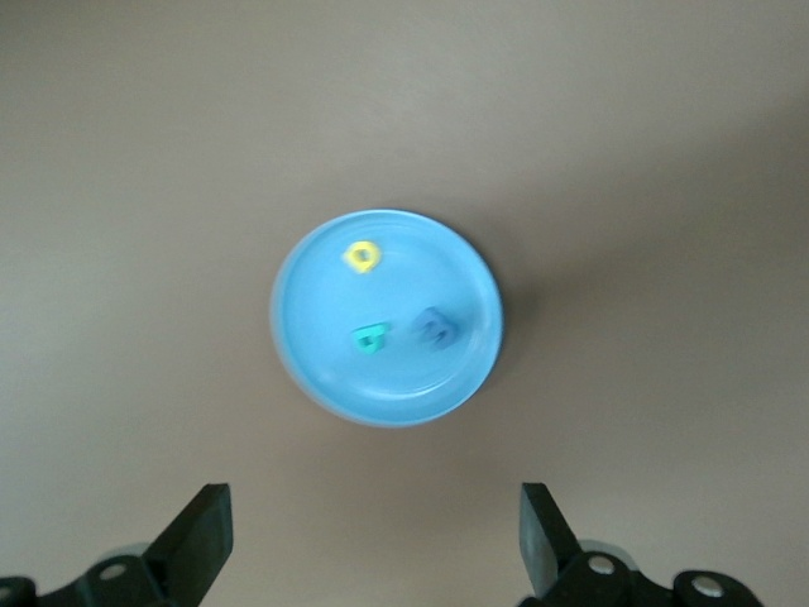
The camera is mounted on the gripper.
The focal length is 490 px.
Looking at the gripper, is the blue plate at x=316, y=367 off to its left or its right?
left
Estimate the camera's range to the blue plate at x=316, y=367.
17.8 inches
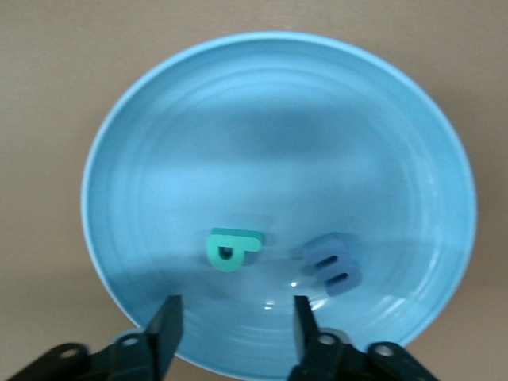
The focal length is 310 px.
Looking at the gripper, is the blue plate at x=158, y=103 off to its left or its right?
left
Estimate the camera's range to the blue plate.
5.8 inches
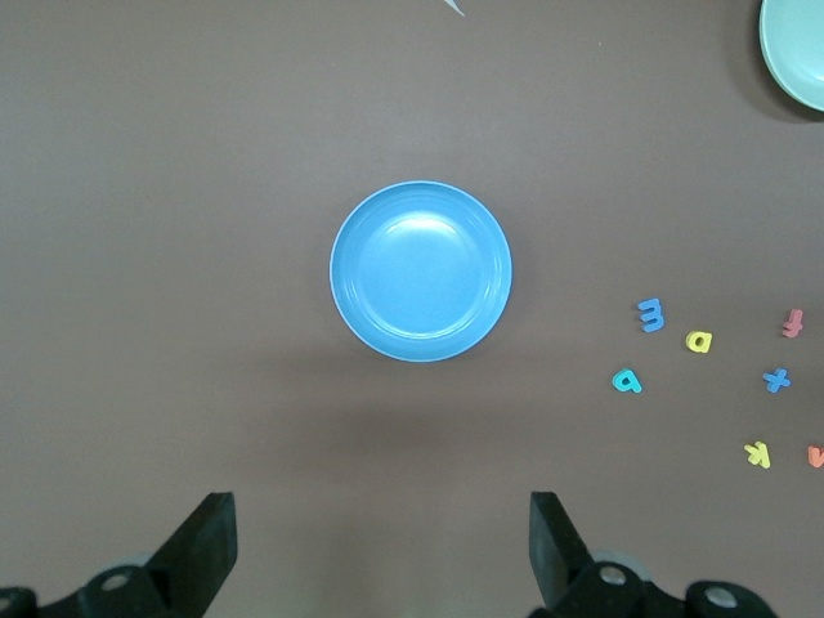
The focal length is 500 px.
Looking at the gripper, is the blue plate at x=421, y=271 off to its left or its right?
right
Estimate the camera's range to the blue plate.
22.1 inches
